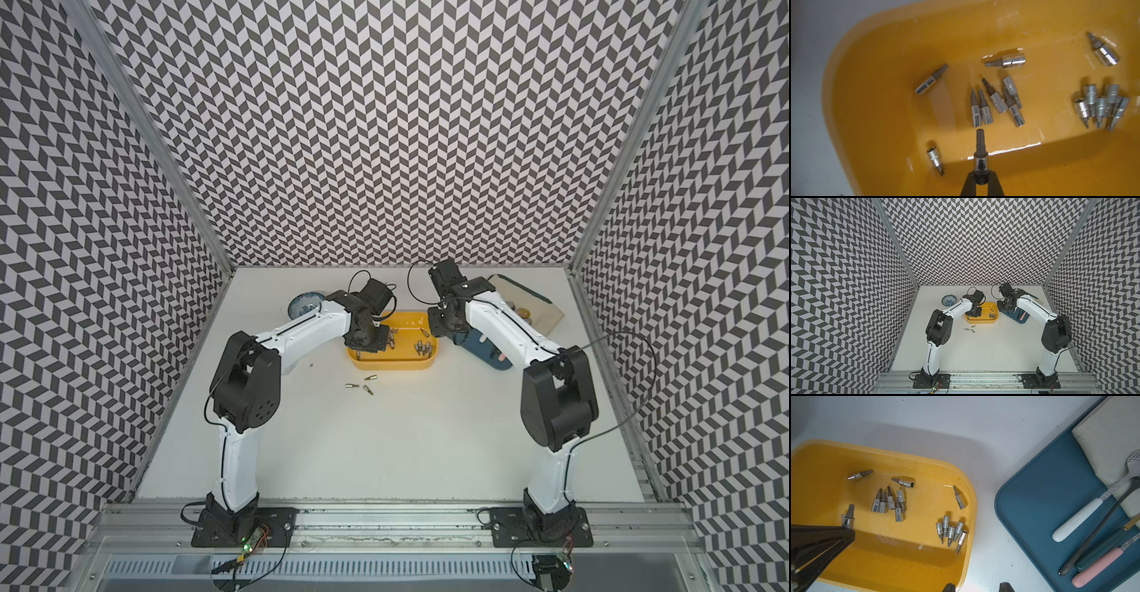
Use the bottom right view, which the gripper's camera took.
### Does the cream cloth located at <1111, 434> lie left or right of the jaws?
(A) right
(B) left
(A) right

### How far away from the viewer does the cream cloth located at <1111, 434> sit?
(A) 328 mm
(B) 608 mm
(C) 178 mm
(C) 178 mm

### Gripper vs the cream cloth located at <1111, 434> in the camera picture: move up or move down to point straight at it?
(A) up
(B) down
(A) up

